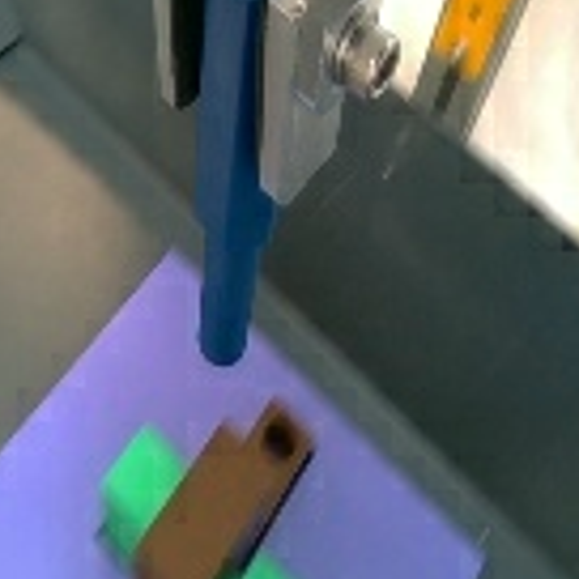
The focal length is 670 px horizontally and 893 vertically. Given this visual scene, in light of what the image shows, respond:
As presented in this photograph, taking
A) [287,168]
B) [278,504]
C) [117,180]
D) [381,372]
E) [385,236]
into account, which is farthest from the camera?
[117,180]

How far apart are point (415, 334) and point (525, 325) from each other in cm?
7.0

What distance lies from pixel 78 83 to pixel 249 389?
265 mm

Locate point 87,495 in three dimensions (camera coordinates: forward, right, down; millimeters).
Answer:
(351, -109, 84)

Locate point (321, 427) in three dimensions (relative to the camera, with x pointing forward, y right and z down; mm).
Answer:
(400, 18, 61)

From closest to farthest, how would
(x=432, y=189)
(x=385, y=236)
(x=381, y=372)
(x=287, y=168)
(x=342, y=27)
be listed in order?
(x=342, y=27), (x=287, y=168), (x=432, y=189), (x=385, y=236), (x=381, y=372)

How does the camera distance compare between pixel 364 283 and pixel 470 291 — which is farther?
pixel 364 283

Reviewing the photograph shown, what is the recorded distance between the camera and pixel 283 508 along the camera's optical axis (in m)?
0.373

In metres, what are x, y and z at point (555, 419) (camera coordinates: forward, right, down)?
(0.417, 0.157, 0.057)

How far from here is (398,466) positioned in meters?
0.460

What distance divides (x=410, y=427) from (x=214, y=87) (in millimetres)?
359

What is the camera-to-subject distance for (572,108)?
48.4cm

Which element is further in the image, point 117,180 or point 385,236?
point 117,180

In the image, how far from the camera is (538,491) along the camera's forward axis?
440 mm

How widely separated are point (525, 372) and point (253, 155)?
30.9 centimetres

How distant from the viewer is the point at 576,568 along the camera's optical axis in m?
0.443

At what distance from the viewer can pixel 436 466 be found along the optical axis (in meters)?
0.466

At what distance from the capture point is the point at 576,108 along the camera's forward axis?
482 millimetres

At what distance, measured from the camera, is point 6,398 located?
0.418m

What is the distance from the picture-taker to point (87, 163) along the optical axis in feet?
1.678

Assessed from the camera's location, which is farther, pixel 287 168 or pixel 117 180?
pixel 117 180

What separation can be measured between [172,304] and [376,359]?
14.8 cm

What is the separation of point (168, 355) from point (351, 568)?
137 mm
